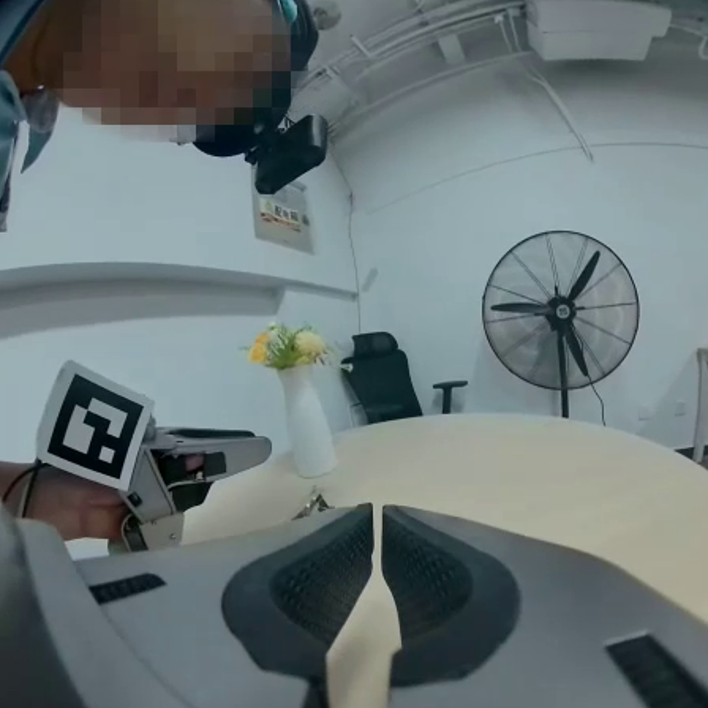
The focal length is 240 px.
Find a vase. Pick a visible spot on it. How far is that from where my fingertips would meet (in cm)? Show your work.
Where the fingertips would meet: pixel (363, 496), depth ≈ 10.7 cm
Vase: pixel (315, 459), depth ≈ 50.4 cm
Ahead = object depth - fingertip depth = 50.4 - 10.7 = 39.7 cm
Right of the fingertips ≈ -13.3 cm
Down from the fingertips ≈ 11.1 cm
Distance = sqrt(ahead^2 + right^2 + down^2) = sqrt(39.7^2 + (-13.3)^2 + 11.1^2) = 43.3 cm
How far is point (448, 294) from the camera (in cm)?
158.5
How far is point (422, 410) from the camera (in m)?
1.844
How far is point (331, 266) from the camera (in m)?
1.538
